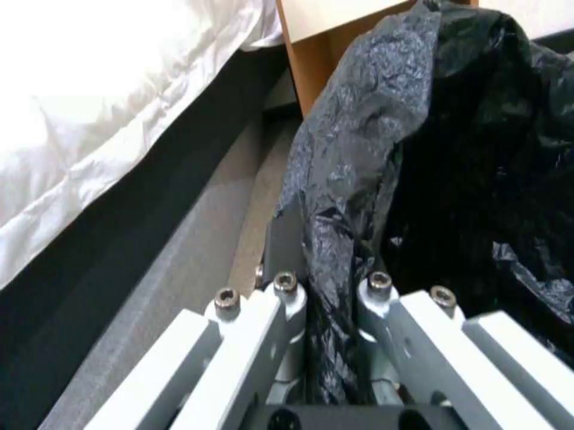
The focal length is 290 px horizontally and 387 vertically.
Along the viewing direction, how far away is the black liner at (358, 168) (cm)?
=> 11.4
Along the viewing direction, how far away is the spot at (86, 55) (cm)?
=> 32.2
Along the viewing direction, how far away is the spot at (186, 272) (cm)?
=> 51.9
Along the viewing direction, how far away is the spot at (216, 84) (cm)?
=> 58.2
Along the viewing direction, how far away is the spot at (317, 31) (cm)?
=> 65.9
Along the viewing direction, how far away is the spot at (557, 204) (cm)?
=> 17.0
